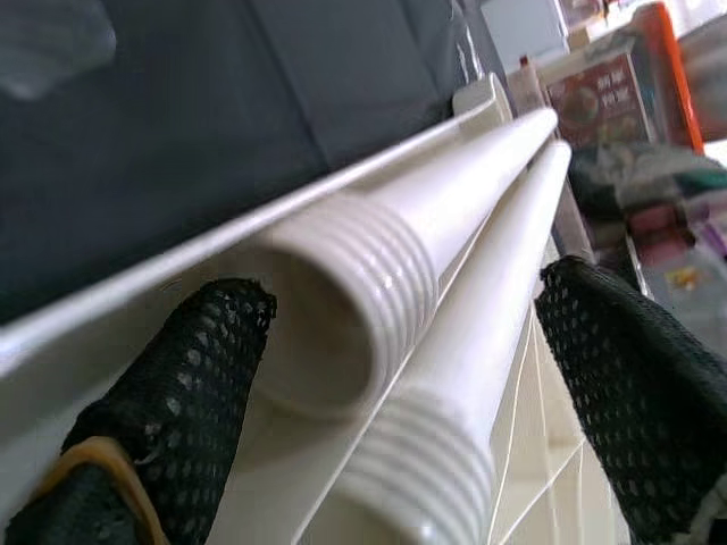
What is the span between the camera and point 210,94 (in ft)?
0.46

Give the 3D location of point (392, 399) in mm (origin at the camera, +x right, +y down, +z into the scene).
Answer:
(5, 26, 91)

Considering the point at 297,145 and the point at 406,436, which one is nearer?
the point at 406,436

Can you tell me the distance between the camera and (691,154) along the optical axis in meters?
1.04

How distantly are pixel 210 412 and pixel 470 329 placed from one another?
2.67 inches

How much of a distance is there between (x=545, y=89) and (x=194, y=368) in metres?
1.23

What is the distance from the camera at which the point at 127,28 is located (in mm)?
118

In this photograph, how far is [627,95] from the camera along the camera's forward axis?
1056 millimetres

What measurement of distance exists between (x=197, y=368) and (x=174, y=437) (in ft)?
0.03

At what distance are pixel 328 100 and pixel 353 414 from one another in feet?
0.50

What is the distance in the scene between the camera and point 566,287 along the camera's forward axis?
0.291ft

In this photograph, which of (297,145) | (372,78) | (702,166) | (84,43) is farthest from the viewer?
(702,166)

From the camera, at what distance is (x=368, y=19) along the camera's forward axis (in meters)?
0.27

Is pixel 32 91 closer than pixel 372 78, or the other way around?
pixel 32 91

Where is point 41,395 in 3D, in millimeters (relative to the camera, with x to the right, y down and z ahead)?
(-54, 21, 76)

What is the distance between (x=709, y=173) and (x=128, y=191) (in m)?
1.27

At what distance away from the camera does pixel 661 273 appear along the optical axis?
0.97 metres

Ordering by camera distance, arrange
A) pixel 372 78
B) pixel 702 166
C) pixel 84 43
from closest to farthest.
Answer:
pixel 84 43 → pixel 372 78 → pixel 702 166

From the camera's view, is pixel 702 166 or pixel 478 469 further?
pixel 702 166

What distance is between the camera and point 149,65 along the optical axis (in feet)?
0.40

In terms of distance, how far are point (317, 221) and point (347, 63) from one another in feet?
0.52

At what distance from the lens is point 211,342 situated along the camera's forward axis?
0.239 feet

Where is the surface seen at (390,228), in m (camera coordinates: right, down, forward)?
(0.005, -0.008, 0.100)
